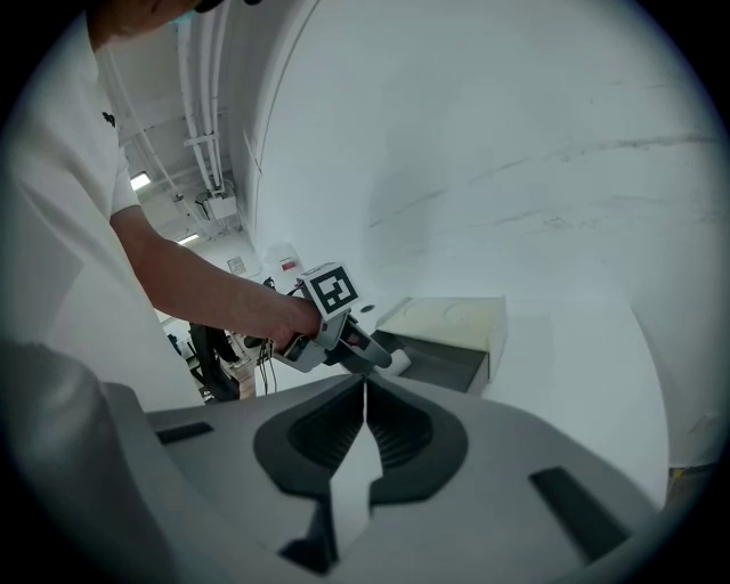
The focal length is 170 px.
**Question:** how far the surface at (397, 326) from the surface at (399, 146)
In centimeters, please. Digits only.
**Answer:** 45

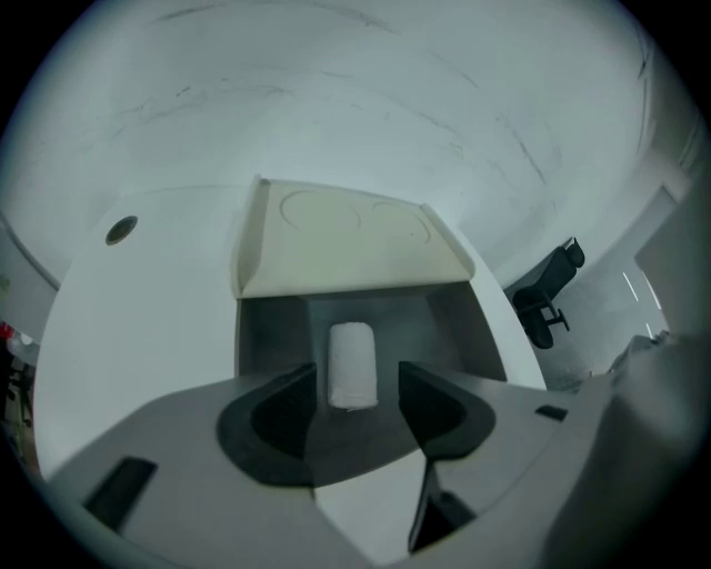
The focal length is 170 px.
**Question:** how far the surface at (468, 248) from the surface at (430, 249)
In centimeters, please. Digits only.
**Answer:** 29

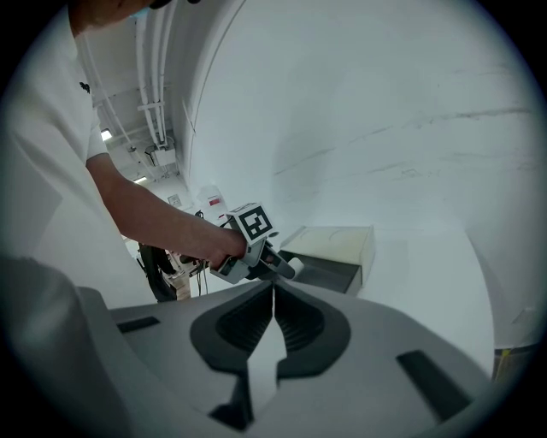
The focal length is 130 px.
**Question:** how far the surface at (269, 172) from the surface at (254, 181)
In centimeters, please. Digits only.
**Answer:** 16

